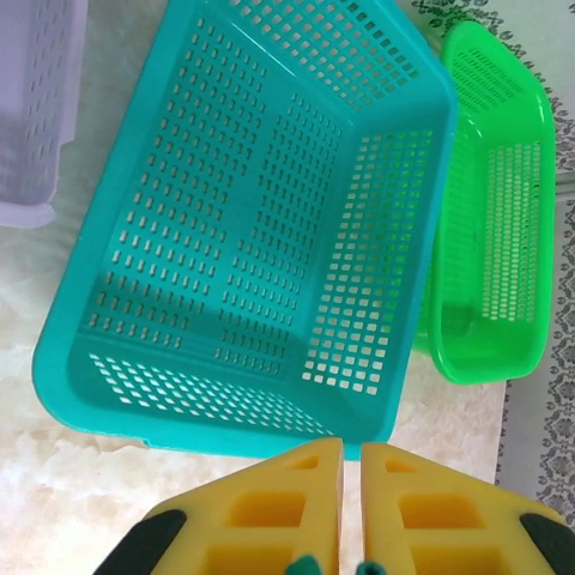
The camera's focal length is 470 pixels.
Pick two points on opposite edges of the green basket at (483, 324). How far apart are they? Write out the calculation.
Real size ≈ 37.7 cm
Opposite edges: (477, 383), (509, 51)
Size in the image = √((509 − 477)² + (383 − 51)²) = 334 px
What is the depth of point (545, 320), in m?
0.62
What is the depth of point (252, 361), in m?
0.40
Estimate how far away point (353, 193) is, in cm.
46.4
